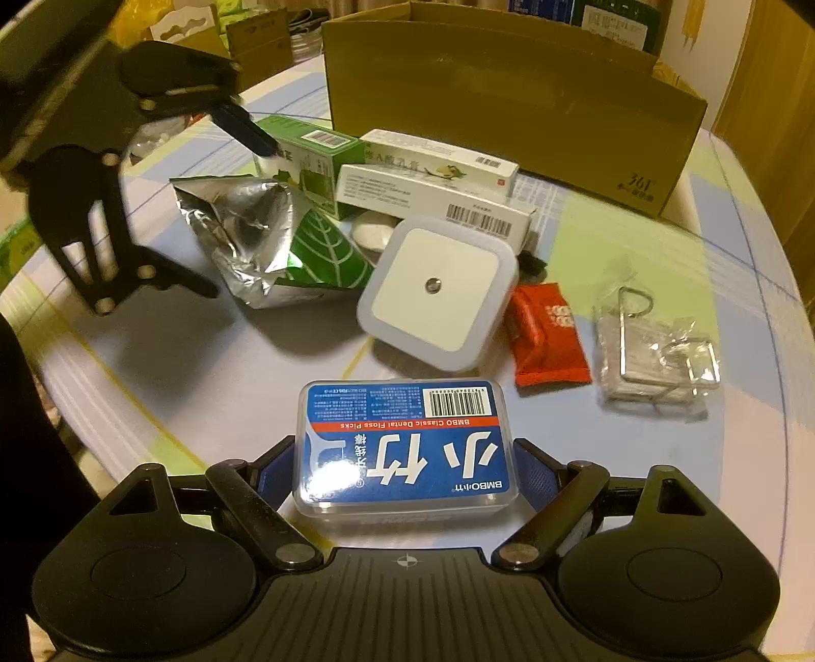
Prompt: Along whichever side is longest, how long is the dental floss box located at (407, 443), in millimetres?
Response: 70 millimetres

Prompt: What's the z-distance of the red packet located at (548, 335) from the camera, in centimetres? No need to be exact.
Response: 19 centimetres

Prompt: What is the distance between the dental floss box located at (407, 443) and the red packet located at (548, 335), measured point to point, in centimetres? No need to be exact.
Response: 11 centimetres

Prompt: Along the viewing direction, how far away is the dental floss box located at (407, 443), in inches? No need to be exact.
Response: 5 inches

